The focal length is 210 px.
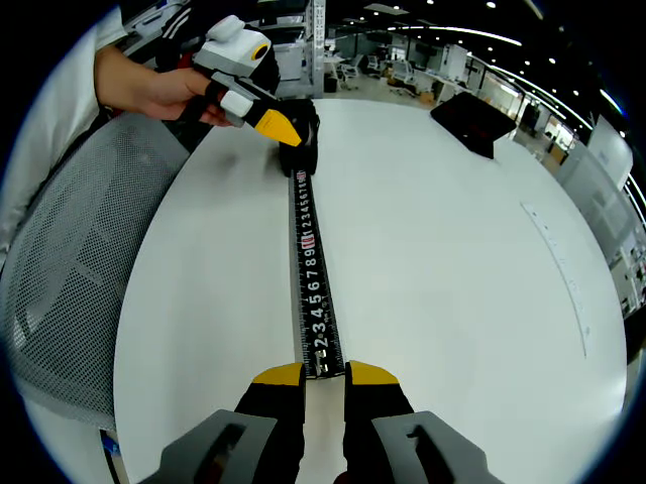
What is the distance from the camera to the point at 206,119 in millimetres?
201

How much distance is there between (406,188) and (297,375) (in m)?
0.233

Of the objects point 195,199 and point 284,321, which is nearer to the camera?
point 284,321

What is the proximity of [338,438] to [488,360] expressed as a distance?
13.6cm

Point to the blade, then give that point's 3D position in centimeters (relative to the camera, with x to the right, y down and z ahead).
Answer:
(311,283), at (-1.0, 1.9, 15.1)

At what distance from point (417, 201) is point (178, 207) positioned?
0.948 feet

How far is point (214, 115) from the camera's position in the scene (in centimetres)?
19.9

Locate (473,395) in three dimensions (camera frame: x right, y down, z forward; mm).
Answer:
(118, 111, 113)

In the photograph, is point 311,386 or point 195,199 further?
point 195,199

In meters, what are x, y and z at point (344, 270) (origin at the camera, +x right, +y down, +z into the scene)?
(0.016, 0.012, 0.173)

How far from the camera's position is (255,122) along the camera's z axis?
17.5 cm

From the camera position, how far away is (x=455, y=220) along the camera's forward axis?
0.213 metres

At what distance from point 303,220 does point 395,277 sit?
0.307 feet

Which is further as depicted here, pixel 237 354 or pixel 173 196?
pixel 173 196

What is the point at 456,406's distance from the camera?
0.110m

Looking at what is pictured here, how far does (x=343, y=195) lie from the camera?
0.224m

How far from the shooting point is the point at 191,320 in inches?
5.61

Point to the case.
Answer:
[304,137]

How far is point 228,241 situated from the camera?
0.610 ft
